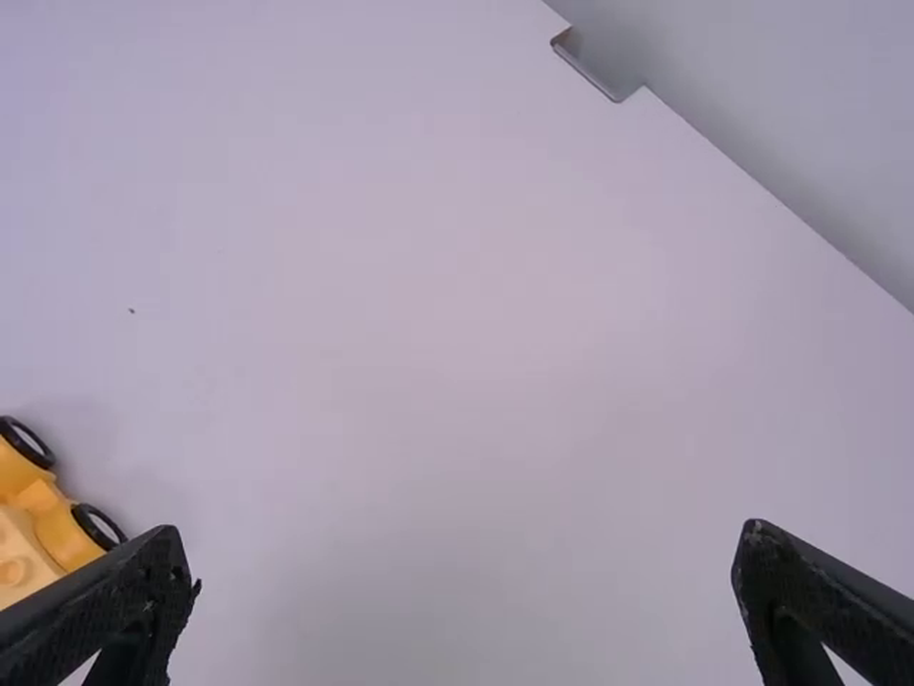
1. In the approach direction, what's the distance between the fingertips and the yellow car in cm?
around 7.9 centimetres
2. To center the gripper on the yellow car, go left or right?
left
